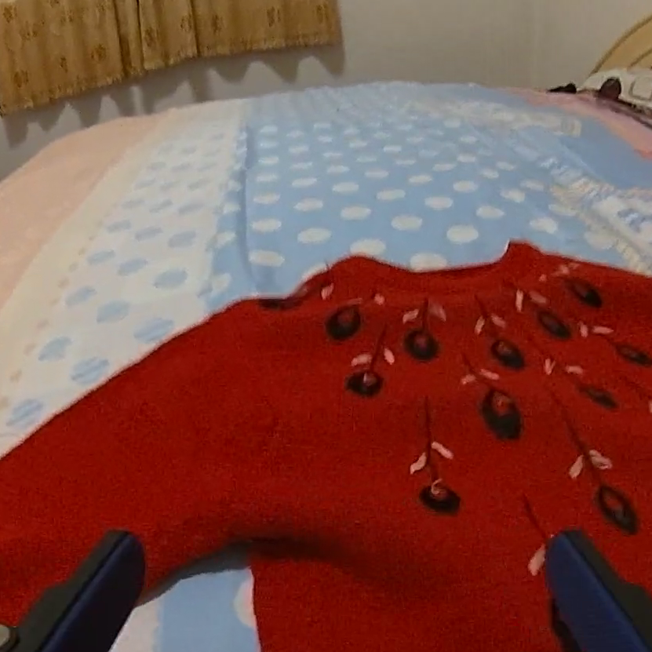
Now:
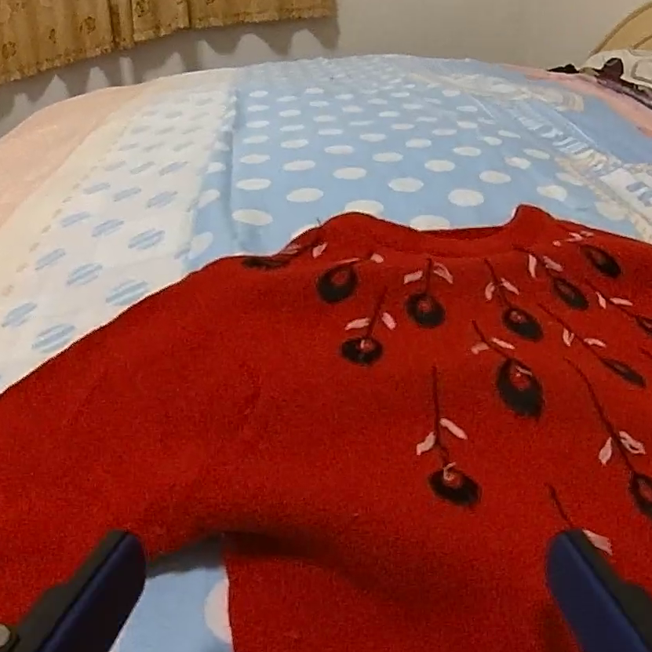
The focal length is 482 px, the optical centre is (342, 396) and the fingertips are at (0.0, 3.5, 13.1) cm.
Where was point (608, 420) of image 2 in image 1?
[580, 439]
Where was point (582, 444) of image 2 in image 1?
[555, 462]
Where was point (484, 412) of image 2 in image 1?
[469, 435]
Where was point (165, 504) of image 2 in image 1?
[196, 516]
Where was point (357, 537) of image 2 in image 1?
[359, 542]
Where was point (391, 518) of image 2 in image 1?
[390, 528]
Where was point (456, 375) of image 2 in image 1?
[446, 403]
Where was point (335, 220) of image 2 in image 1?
[341, 263]
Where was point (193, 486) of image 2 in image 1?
[221, 501]
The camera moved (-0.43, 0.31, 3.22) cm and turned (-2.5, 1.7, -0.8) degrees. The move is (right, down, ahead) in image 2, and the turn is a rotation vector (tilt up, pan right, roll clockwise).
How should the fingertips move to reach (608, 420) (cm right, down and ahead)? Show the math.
Match in image 1: (580, 439)
Lens distortion: too large to triangulate
Depth by eye ≈ 17.4 cm
Right of the camera ≈ 10.8 cm
Down from the camera ≈ 1.0 cm
Offset = (right, down, depth) - fingertips = (10.8, 1.0, 17.4) - (0.0, 3.5, 13.1) = (10.8, -2.5, 4.3) cm
Between the fingers? no
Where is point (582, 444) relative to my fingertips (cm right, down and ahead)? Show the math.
Match in image 1: (555, 462)
Lens distortion: too large to triangulate
Depth by eye ≈ 16.7 cm
Right of the camera ≈ 9.1 cm
Down from the camera ≈ 1.8 cm
Offset = (right, down, depth) - fingertips = (9.1, 1.8, 16.7) - (0.0, 3.5, 13.1) = (9.1, -1.7, 3.6) cm
Between the fingers? no
